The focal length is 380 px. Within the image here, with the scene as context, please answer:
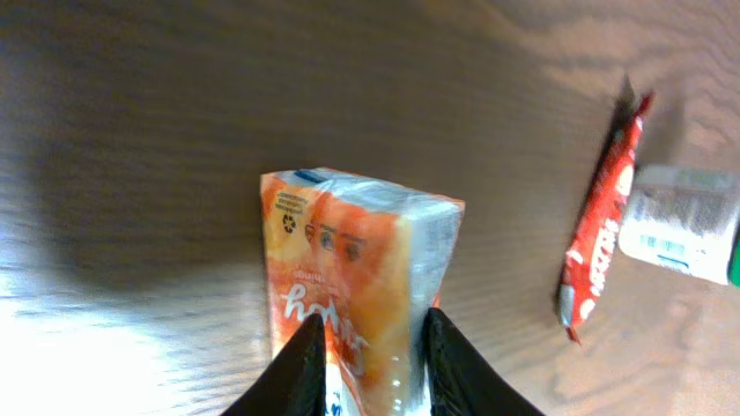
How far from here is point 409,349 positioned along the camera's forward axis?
0.082m

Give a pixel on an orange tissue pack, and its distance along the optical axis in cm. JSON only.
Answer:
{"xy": [347, 231], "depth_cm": 8.1}

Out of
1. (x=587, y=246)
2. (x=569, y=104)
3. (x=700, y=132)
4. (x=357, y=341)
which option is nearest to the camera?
(x=357, y=341)

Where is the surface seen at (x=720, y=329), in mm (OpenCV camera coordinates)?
(559, 195, 587)

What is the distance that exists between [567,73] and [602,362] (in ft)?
0.833

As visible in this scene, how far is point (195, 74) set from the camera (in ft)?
0.303

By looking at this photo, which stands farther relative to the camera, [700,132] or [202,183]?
[700,132]

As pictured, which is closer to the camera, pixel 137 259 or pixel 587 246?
pixel 137 259

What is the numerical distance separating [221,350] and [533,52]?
6.78 inches

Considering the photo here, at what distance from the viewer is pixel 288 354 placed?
0.231 ft

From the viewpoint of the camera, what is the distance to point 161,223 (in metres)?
0.095

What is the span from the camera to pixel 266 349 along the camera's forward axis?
0.399 feet

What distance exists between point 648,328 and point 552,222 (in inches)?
10.26

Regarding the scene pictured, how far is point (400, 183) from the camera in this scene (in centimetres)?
13.9

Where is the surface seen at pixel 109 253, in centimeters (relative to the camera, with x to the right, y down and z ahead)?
(-6.2, 1.1, 9.0)

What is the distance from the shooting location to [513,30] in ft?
0.512

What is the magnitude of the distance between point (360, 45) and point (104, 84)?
0.070 m

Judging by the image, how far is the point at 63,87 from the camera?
0.257ft
